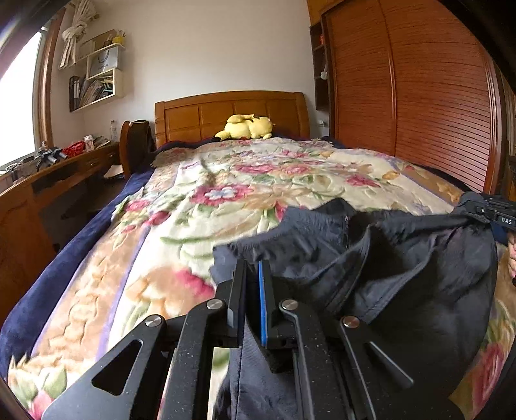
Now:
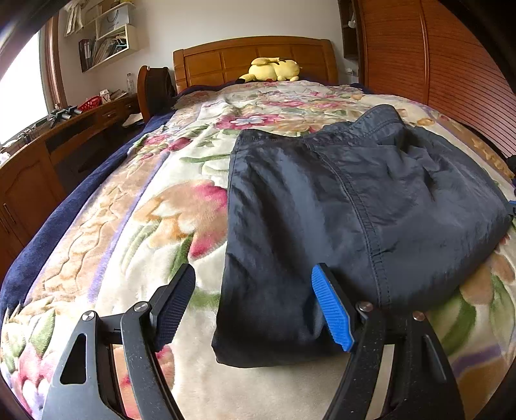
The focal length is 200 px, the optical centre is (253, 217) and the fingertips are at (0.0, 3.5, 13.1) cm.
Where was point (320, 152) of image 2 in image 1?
[283, 245]
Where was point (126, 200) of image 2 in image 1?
[115, 275]
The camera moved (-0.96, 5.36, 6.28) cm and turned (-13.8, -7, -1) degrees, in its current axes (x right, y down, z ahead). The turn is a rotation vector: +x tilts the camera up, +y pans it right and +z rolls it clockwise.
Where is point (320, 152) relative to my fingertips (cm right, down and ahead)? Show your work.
Same point in image 1: (283, 245)
Lens distortion: too large to triangulate
Depth ≈ 20.9 cm
Right of the camera ≈ 7.6 cm
Down from the camera ≈ -7.3 cm
From the fingertips = (right, down, depth) - fingertips = (7.6, -7.3, 20.9) - (0.0, 3.5, 13.1) = (7.6, -10.8, 7.8) cm
Would the fingertips close on that exact spot? no
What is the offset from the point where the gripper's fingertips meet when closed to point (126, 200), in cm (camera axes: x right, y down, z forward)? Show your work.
Same point in image 1: (115, 275)
Lens distortion: too large to triangulate
Depth ≈ 27.7 cm
Right of the camera ≈ -20.7 cm
Down from the camera ≈ -2.9 cm
From the fingertips = (right, down, depth) - fingertips = (-20.7, -2.9, 27.7) - (0.0, 3.5, 13.1) = (-20.7, -6.4, 14.6) cm
Would the fingertips close on that exact spot? no
